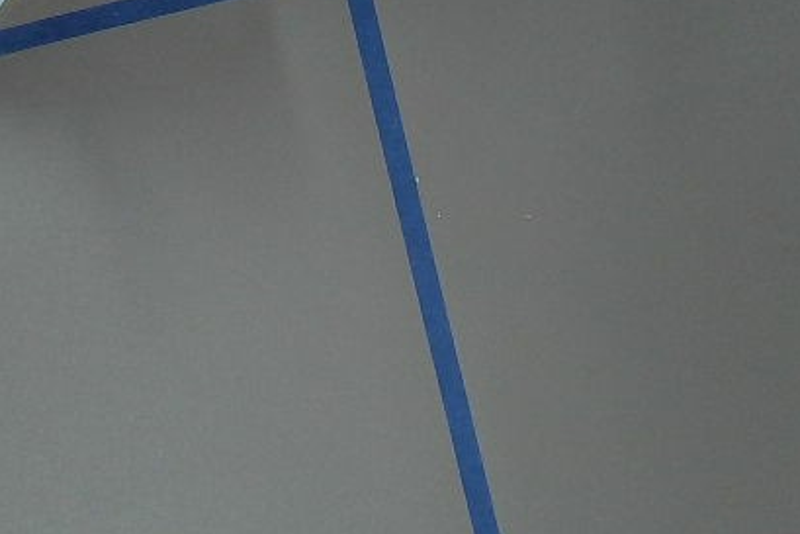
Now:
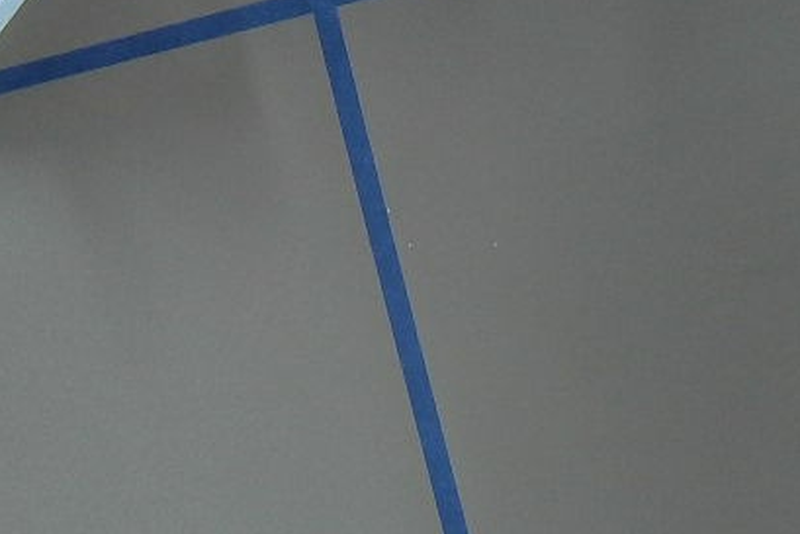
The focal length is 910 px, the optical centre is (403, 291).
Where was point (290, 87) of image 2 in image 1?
[317, 49]
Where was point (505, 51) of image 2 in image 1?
[544, 15]
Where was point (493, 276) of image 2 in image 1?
[528, 253]
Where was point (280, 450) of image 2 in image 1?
[300, 432]
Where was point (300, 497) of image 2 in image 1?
[319, 482]
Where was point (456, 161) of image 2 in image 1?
[491, 130]
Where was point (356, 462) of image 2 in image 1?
[380, 446]
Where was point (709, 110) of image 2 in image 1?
[759, 80]
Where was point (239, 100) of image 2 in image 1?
[263, 63]
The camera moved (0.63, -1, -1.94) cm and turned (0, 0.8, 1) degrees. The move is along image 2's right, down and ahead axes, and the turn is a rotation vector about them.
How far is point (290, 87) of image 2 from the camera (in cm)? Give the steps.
Same point in image 1: (317, 49)
Lens distortion: small
With the camera's turn undone = (317, 49) rotated by (0, -0.8, -1) degrees = (300, 50)
Shift in y = 50 - 87 = -37 px
Pixels from centre = 50 - 291 = -241 px
Depth = (focal length × move down - pixels from centre × move ahead) / shift = (910 × (-1) - (-241) × (-1.94)) / (-37) = (-910 - 467.54) / (-37) = -1377.54 / (-37) = 37.2 cm
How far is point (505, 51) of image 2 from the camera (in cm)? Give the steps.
Same point in image 1: (544, 15)
Lens distortion: small
With the camera's turn undone = (544, 15) rotated by (0, -0.8, -1) degrees = (526, 13)
Shift in y = 13 - 51 = -38 px
Pixels from centre = 13 - 291 = -278 px
Depth = (focal length × move down - pixels from centre × move ahead) / shift = (910 × (-1) - (-278) × (-1.94)) / (-38) = (-910 - 539.32) / (-38) = -1449.32 / (-38) = 38.1 cm
